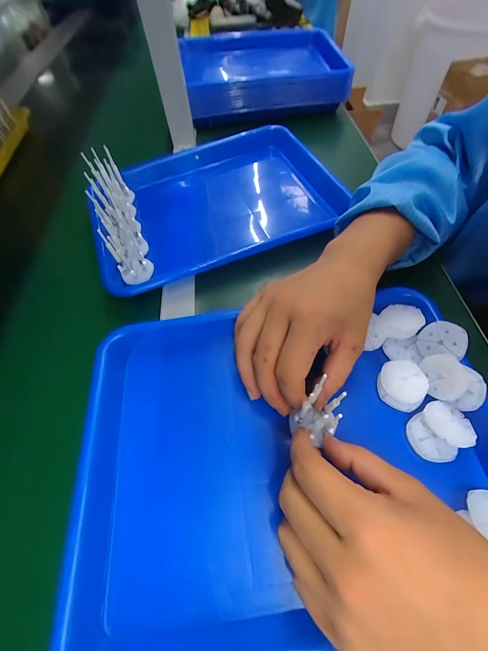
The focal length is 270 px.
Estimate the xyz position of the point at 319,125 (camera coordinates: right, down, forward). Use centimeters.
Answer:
(15.4, -40.6, 55.3)

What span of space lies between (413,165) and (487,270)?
0.439ft

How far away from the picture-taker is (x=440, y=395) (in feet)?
0.763

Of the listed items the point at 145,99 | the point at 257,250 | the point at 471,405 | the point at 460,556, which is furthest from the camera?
the point at 145,99

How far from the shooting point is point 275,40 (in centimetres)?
61.5

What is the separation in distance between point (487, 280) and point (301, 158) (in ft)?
1.035

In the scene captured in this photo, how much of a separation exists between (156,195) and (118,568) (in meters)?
0.448

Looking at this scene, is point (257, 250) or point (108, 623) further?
point (257, 250)

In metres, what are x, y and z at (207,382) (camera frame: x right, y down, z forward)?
(-0.037, 0.058, 0.277)

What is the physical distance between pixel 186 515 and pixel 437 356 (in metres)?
0.254

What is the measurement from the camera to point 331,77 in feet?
1.503

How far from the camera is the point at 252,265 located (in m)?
0.346

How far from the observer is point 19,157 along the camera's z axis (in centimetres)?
56.0

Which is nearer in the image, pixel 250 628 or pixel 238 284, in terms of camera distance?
pixel 250 628

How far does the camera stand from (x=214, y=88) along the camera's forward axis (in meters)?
0.455

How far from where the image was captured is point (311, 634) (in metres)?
0.165

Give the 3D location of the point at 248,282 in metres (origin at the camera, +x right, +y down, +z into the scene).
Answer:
(0.006, -0.056, 0.352)

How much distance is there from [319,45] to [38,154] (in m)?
0.638

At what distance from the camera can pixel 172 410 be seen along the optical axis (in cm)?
27.1

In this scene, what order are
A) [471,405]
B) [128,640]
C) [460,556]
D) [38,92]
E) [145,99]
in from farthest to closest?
[38,92], [145,99], [471,405], [128,640], [460,556]

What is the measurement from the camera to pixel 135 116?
1.099 m

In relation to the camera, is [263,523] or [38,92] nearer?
[263,523]

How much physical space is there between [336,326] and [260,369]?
67 millimetres
